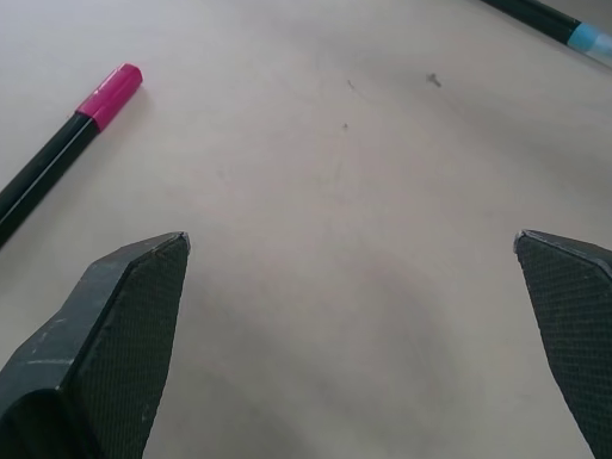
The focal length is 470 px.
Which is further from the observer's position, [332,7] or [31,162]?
[332,7]

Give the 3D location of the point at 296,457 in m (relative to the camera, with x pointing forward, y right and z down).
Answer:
(0.126, -0.003, 0.061)

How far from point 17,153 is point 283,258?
10.9 cm

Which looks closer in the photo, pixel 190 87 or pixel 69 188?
pixel 69 188

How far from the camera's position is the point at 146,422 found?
0.075 metres

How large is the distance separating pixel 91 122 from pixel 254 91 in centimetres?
6.6

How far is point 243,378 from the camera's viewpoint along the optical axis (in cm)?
13.6

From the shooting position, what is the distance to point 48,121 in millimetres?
184

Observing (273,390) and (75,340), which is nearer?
(75,340)

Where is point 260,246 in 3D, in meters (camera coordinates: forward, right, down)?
(0.160, -0.015, 0.006)

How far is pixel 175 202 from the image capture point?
0.168 meters

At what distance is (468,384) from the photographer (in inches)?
5.45

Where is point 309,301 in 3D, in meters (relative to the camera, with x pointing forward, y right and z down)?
(0.150, 0.001, 0.023)

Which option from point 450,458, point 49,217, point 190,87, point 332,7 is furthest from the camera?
point 332,7

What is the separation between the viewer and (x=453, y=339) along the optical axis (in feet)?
0.478

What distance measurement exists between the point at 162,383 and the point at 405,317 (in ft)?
0.283

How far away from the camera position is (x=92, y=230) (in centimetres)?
16.0

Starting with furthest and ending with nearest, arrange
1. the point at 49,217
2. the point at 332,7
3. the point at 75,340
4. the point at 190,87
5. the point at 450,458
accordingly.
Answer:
1. the point at 332,7
2. the point at 190,87
3. the point at 49,217
4. the point at 450,458
5. the point at 75,340

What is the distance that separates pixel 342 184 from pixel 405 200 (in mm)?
24

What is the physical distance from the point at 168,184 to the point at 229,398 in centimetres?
8.1

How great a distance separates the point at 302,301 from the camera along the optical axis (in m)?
0.150

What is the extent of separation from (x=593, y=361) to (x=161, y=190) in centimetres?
14.2

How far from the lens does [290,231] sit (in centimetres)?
16.4
